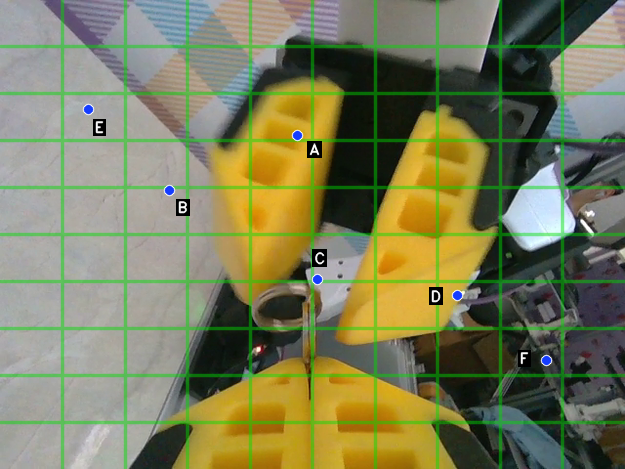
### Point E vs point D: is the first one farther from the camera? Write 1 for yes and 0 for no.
1

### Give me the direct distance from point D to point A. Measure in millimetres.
56 millimeters.

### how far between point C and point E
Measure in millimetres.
378 millimeters.

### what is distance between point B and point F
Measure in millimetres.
3819 millimeters.

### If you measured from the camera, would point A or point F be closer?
Point A.

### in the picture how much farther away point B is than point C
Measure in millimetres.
124 millimeters.

